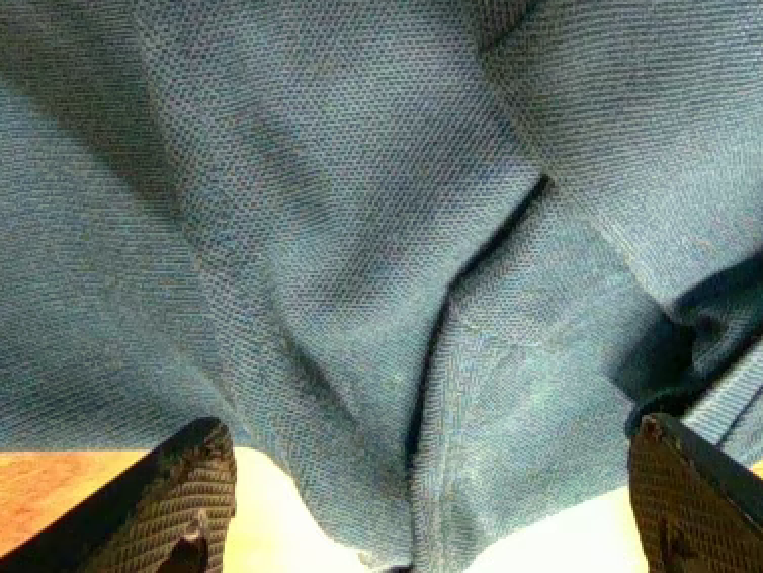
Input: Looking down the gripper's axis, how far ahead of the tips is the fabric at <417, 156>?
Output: 5 centimeters
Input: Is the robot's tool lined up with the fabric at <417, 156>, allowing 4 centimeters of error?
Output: yes
